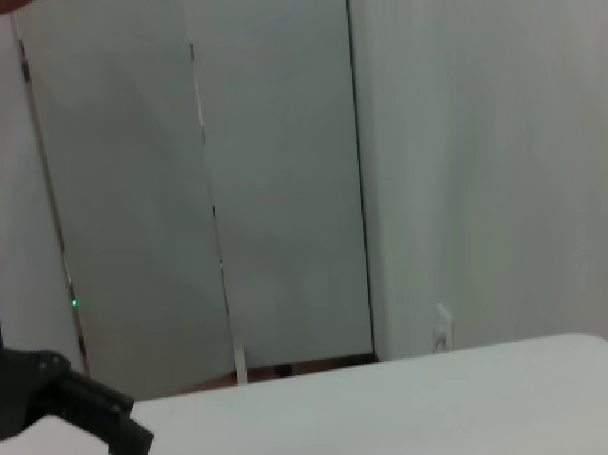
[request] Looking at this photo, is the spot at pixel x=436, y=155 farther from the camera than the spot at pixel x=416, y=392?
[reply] Yes
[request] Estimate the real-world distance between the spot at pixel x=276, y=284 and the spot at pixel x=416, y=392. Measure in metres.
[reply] Approximately 1.27 metres
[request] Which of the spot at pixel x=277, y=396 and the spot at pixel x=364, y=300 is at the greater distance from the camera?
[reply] The spot at pixel x=364, y=300
